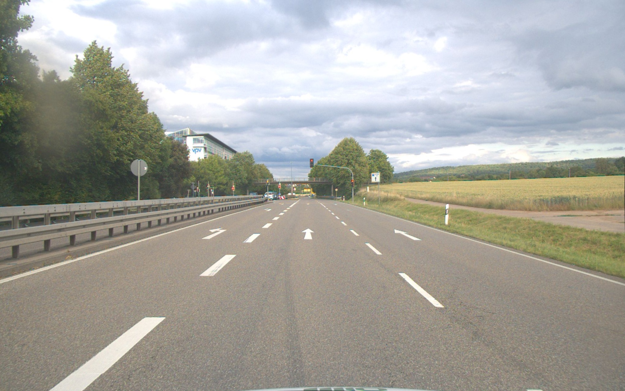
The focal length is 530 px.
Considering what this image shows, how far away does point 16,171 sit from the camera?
3192 cm

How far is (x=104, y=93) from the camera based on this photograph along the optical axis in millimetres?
45568

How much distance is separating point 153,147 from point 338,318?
43595mm

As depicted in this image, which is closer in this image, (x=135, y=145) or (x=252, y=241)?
(x=252, y=241)

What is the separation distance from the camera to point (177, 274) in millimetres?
9536

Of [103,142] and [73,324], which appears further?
[103,142]

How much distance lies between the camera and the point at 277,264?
36.3ft

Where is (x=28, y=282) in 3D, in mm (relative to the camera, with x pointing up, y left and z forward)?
(-1433, 4861, 8827)

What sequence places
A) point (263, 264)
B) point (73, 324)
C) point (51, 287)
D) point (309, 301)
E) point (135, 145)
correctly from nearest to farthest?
point (73, 324)
point (309, 301)
point (51, 287)
point (263, 264)
point (135, 145)

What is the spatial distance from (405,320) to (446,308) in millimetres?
933

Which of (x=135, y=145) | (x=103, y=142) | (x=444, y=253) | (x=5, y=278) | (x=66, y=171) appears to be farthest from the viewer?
(x=135, y=145)

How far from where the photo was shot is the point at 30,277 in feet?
30.4

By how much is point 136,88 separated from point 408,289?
4565 cm

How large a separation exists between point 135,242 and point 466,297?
1090cm

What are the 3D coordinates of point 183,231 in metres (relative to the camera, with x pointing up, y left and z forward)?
(-1.42, 5.16, 20.17)

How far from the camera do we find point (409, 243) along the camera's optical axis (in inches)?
619

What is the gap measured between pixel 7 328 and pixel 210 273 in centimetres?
416

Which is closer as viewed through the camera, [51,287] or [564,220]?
[51,287]

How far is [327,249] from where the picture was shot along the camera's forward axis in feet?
45.7

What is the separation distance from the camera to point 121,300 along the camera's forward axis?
737cm

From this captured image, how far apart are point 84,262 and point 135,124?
3917 cm

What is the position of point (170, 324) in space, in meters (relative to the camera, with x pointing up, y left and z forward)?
(-1.48, 1.73, 6.19)

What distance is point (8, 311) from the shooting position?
21.6 feet
